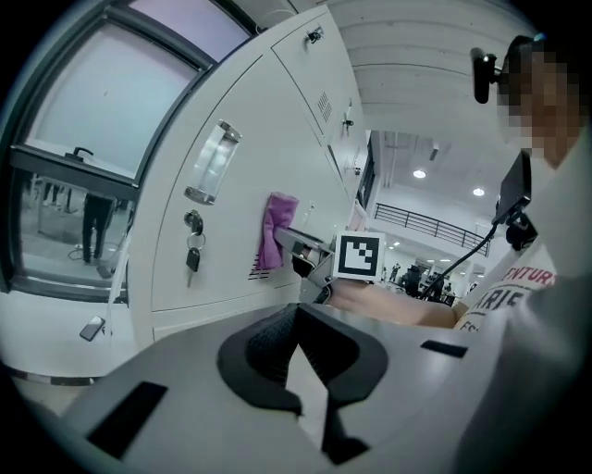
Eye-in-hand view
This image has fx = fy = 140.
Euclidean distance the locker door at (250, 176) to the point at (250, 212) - 61 mm
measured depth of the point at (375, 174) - 5587 mm
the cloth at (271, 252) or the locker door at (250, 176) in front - the locker door
